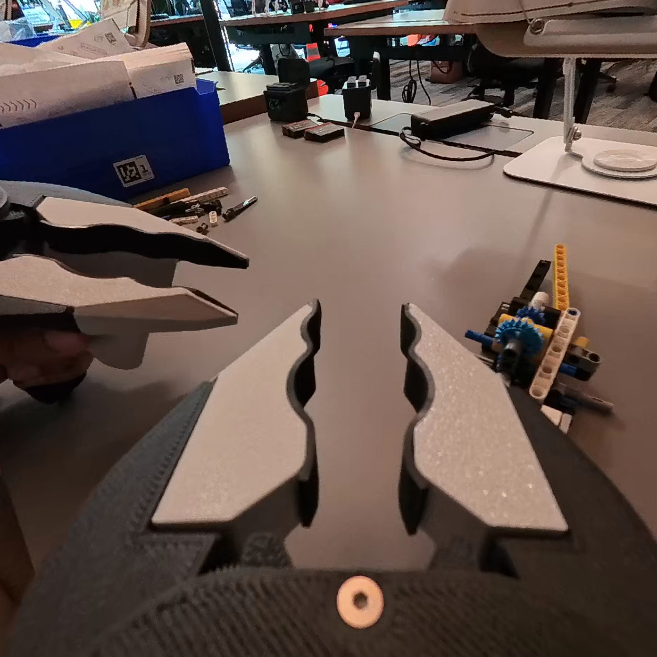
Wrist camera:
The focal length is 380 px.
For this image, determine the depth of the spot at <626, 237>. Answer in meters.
0.312 m.
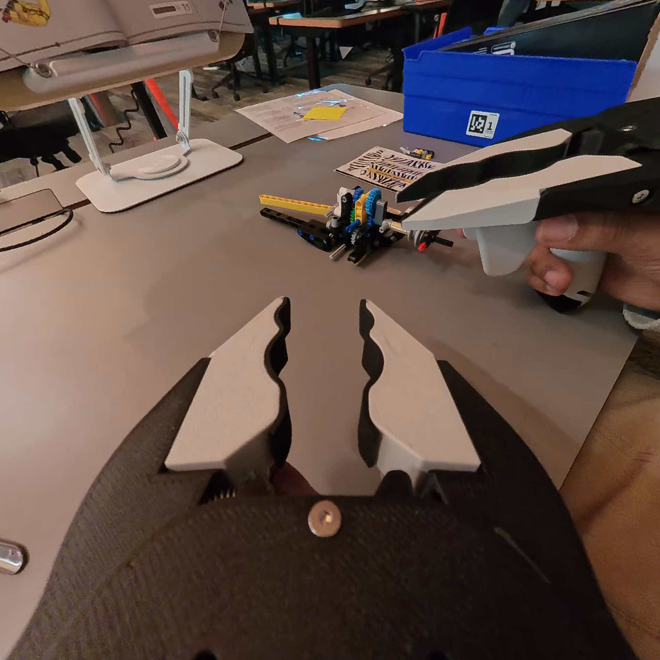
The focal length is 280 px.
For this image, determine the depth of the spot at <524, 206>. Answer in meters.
0.133 m.
